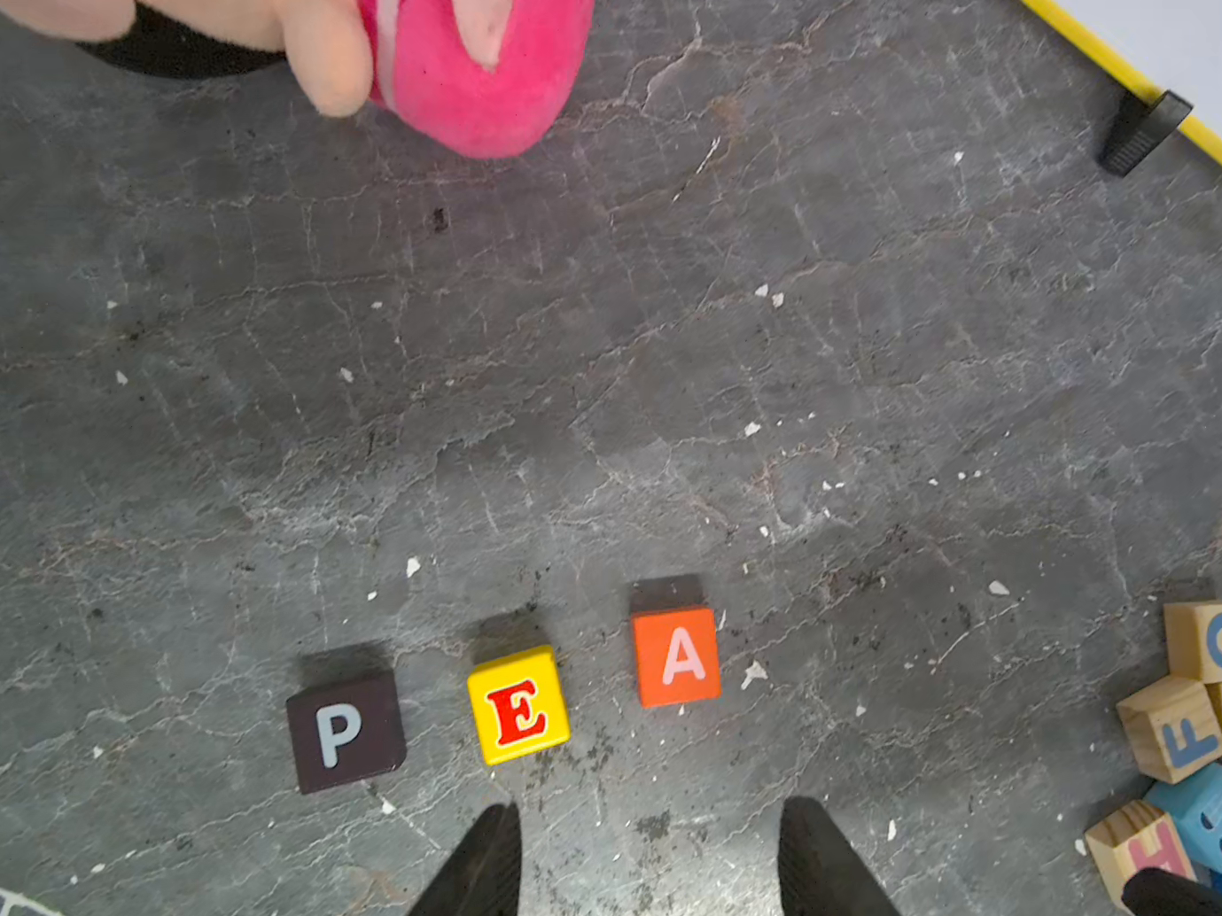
If you were aiming the camera, would you swing it left or right to put the cube at (1210, 629) dead centre?

Right

If I want to set a napkin beside the cube at (1210, 629) on the side away from the orange block at (673, 636), which side of the cube at (1210, 629) is that in the image, right or left?

Right

